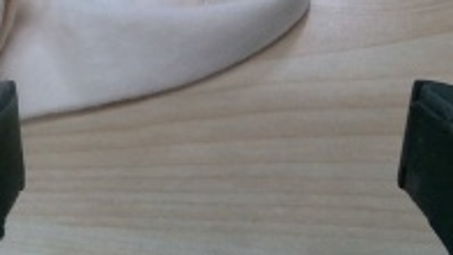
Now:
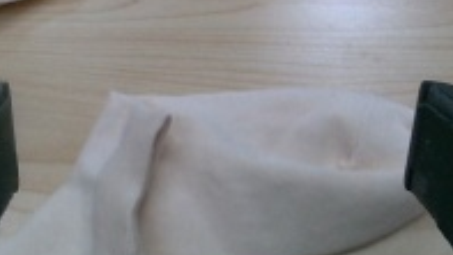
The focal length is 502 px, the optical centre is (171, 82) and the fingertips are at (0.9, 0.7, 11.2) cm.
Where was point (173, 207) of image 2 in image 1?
[24, 61]
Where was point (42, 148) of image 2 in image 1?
out of view
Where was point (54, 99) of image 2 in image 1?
out of view
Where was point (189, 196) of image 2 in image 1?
[42, 49]
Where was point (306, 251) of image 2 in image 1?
[151, 84]
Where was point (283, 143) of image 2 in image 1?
out of view
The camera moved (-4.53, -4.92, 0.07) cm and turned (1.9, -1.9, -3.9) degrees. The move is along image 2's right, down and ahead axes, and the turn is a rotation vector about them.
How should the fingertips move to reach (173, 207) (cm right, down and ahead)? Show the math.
Match in image 1: (24, 61)
Lens distortion: small
Corrected for the turn = (24, 61) rotated by (-1.9, 1.9, 3.9) degrees = (43, 68)
Disparity in y = 68 - 207 = -139 px
Pixels from centre = 68 - 82 = -14 px
Depth = (focal length · move down - pixels from centre · move ahead) / disparity = (502 · (-4.92) - (-14) · 0.07) / (-139) = (-2469.84 - (-0.98)) / (-139) = -2468.86 / (-139) = 17.8 cm
Right of the camera = (x - centre x) · depth / focal length = (173 - 171) · 17.8 / 502 = 0.1 cm
Down from the camera = (y - centre y) · depth / focal length = (207 - 82) · 17.8 / 502 = 4.4 cm
Offset = (right, down, depth) - fingertips = (0.1, 4.4, 17.8) - (0.9, 0.7, 11.2) = (-0.8, 3.7, 6.6) cm
Would the fingertips close on that exact spot? no
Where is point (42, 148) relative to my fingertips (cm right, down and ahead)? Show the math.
Match in image 1: out of view, so can't triangulate
Estimated depth ≈ 20.7 cm
Right of the camera = (x - centre x) · depth / focal length = (42 - 171) · 20.7 / 502 = -5.3 cm
Down from the camera = (y - centre y) · depth / focal length = (148 - 82) · 20.7 / 502 = 2.7 cm
Offset = (right, down, depth) - fingertips = (-5.3, 2.7, 20.7) - (0.9, 0.7, 11.2) = (-6.2, 2.0, 9.5) cm
Would the fingertips close on that exact spot? no
